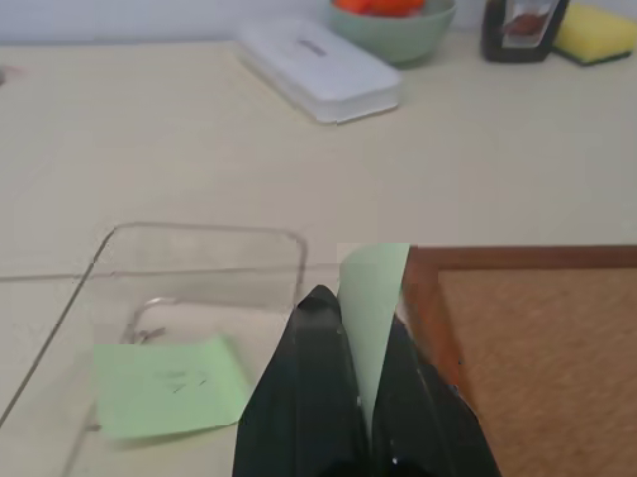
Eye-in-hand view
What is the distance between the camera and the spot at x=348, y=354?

2.9 inches

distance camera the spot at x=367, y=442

2.5 inches

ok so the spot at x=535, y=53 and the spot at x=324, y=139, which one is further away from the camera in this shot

The spot at x=535, y=53

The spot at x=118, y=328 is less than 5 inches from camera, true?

No

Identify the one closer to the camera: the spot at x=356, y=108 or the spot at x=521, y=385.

The spot at x=521, y=385

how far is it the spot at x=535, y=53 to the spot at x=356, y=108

9.1 inches

